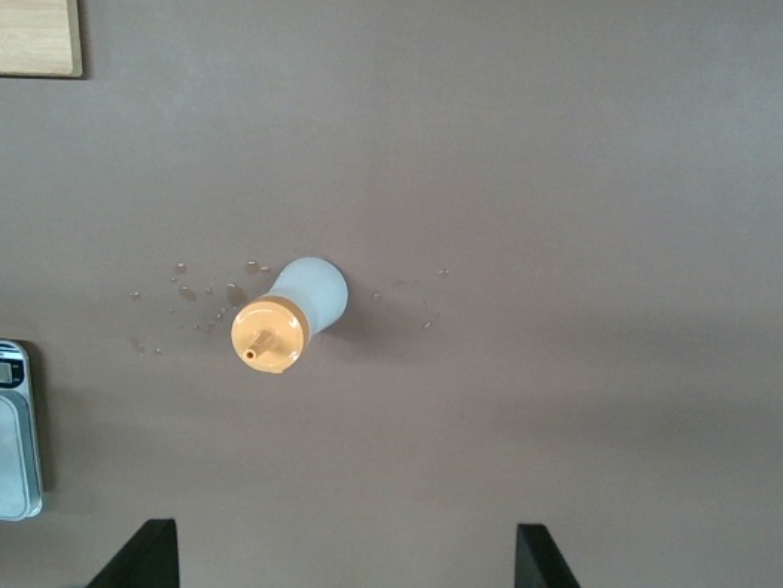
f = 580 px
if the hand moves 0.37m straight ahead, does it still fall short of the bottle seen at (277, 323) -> no
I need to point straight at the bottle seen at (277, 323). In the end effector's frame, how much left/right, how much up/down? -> 0.066m left; 0.032m up
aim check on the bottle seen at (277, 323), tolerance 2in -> no
